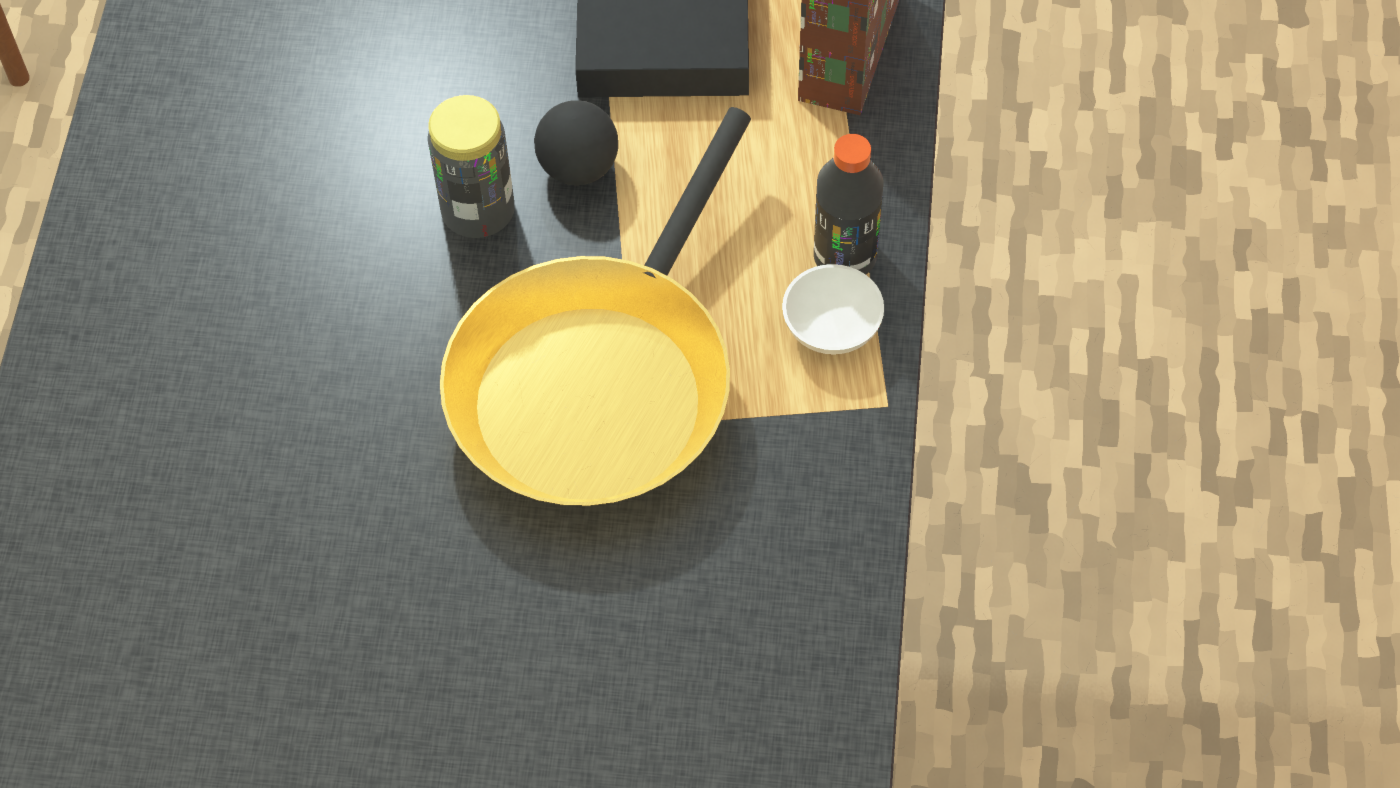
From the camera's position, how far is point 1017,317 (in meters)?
3.086

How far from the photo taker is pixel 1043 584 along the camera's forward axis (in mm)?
2897

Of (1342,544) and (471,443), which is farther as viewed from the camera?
(1342,544)

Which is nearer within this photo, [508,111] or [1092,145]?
[508,111]

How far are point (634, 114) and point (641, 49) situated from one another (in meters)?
0.059

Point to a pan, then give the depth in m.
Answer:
[593,366], 2.069 m

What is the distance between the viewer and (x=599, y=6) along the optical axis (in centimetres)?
222.0

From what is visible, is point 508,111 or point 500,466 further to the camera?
point 508,111

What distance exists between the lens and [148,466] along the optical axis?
2.031 m

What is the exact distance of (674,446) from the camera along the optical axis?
6.656 feet

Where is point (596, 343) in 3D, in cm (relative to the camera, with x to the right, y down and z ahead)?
(-8.8, -4.3, 208.1)

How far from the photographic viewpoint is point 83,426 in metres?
2.051

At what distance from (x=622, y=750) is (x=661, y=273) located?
1.366ft

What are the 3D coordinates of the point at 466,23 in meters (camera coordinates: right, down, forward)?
(-0.217, -0.344, 2.264)

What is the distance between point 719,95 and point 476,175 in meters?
0.275

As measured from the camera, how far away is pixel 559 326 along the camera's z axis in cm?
209.0

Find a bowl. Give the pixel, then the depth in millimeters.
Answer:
[833, 309], 2095 millimeters

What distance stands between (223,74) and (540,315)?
0.403 meters

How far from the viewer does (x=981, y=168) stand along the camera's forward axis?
3.204 m
